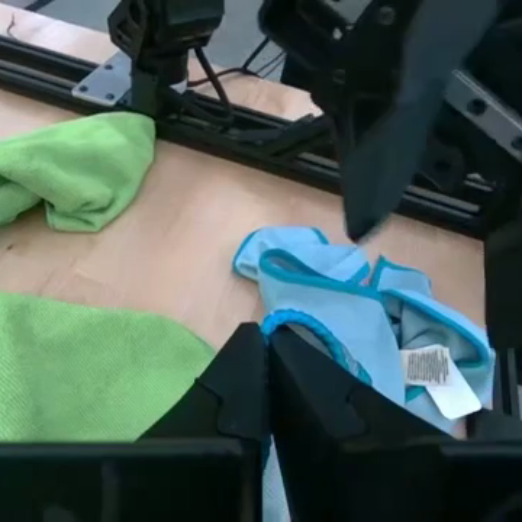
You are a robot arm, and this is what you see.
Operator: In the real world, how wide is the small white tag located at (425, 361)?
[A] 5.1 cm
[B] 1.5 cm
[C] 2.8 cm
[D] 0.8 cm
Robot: C
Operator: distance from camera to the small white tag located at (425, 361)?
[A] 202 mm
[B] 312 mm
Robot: B
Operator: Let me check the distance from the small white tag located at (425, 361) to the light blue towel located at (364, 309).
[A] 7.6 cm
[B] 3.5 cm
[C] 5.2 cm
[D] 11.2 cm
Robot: C
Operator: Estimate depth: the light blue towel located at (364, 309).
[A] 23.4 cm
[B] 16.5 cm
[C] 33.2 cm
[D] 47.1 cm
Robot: C
